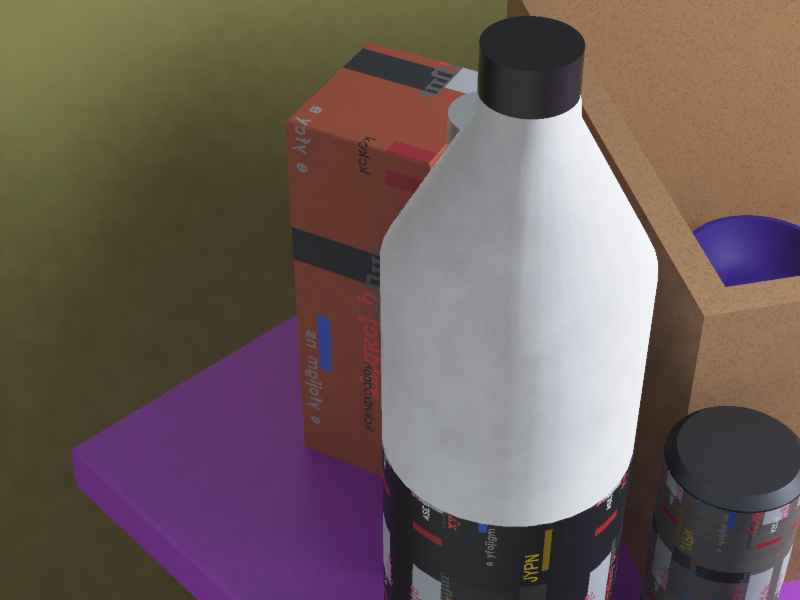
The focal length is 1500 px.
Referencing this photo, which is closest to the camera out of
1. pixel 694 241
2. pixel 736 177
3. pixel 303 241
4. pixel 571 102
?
pixel 571 102

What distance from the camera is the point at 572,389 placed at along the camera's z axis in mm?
456

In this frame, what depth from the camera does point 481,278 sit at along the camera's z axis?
1.445 feet

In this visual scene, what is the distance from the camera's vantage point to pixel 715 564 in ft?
1.810

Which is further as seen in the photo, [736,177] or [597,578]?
[736,177]

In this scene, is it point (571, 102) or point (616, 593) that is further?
point (616, 593)

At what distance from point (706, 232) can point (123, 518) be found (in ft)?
1.134

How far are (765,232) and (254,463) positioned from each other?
0.311m

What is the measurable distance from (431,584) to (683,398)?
13.0 centimetres

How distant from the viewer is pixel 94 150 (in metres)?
0.890

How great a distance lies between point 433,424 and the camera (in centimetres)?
47.6

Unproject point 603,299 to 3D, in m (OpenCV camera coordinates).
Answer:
(0.060, 0.000, 0.446)

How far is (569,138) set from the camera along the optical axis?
43.3cm

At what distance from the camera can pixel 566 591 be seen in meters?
0.523

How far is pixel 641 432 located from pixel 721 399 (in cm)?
6.6

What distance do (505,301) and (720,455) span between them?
0.147m

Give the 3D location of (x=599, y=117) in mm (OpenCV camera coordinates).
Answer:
(86, -79, 649)

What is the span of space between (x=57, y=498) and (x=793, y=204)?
51.8cm

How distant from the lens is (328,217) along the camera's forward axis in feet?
2.070

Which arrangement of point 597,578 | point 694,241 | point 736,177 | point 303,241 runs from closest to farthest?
point 597,578, point 694,241, point 303,241, point 736,177

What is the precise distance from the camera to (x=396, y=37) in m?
1.035

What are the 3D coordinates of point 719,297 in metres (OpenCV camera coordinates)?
(0.119, -0.001, 0.558)

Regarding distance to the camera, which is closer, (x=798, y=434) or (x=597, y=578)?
(x=597, y=578)
